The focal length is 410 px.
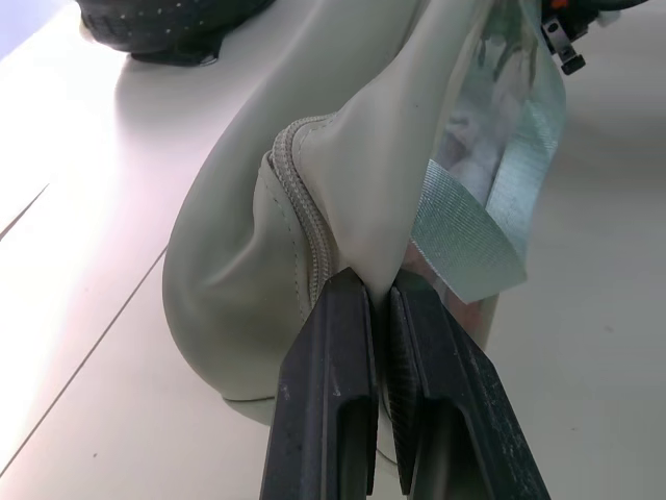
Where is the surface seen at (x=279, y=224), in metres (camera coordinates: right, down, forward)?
(-0.013, -0.006, 0.097)

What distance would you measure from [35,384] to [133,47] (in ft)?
0.986

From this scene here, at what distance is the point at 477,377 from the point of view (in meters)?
0.063

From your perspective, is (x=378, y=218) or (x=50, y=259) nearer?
(x=378, y=218)

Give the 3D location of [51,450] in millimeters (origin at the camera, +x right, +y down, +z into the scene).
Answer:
(-155, 110, 224)

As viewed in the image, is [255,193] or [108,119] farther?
[108,119]

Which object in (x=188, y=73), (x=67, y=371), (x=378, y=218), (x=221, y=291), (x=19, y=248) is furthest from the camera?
(x=188, y=73)

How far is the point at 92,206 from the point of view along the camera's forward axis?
32.6 cm

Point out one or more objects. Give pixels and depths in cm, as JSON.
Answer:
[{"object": "zipper", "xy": [300, 213], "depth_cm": 9.5}]

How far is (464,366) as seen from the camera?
0.064m

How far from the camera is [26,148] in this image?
38.7cm

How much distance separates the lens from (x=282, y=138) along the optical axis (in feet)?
0.325

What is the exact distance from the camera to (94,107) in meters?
0.405

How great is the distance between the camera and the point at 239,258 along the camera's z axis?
10.2cm

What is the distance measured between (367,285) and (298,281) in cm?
2.3

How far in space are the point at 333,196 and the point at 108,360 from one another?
223 mm

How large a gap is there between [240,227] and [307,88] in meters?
0.052

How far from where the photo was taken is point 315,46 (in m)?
0.134
